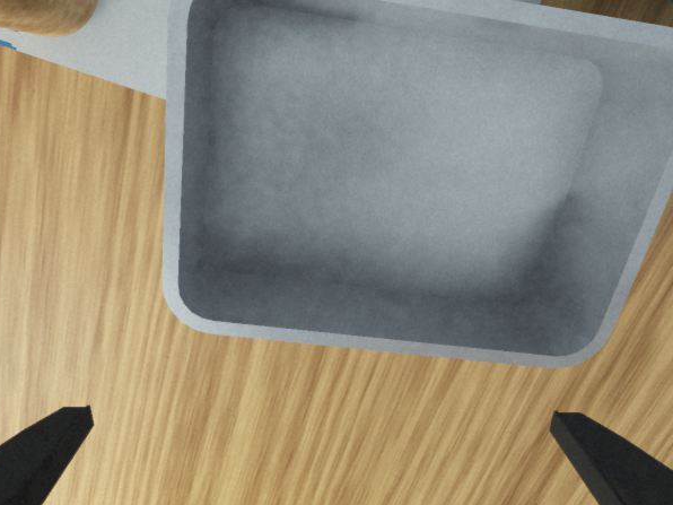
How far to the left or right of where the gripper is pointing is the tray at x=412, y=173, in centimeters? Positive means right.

3.1

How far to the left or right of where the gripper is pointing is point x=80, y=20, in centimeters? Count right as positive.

-6.9

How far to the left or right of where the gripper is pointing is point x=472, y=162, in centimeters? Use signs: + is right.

5.1

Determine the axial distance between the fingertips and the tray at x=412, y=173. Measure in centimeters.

8.6

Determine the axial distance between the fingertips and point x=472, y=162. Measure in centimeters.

8.7

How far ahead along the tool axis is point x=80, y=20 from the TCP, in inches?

3.1

